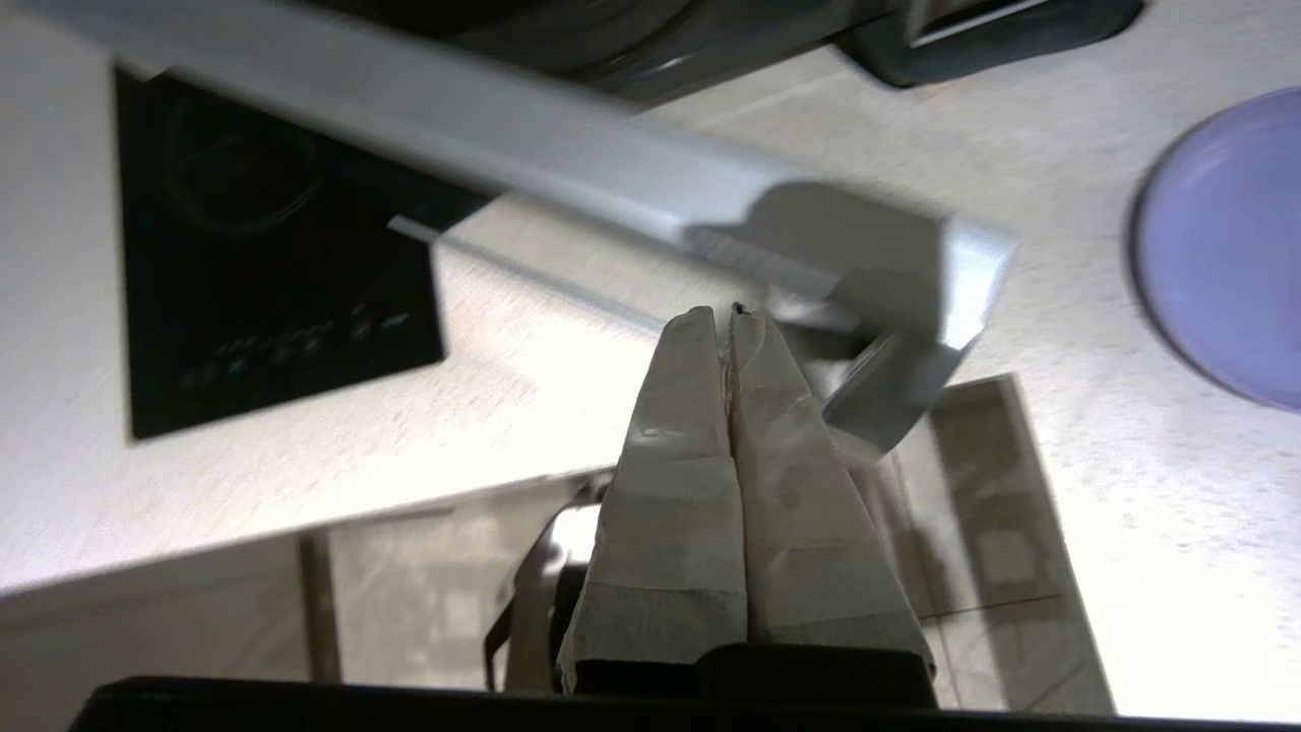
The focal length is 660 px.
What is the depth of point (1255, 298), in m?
0.380
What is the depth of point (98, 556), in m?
0.567
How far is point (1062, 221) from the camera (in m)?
0.411
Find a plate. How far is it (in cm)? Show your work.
Pixel: (1230, 243)
Edges: (1213, 116), (1213, 380)
Span in pixels = 380 - 116 = 264 px
Real span ≈ 15.6 cm
Distance from the camera = focal length * real span / span in pixels = 660 * 15.6 / 264 = 39.0 cm
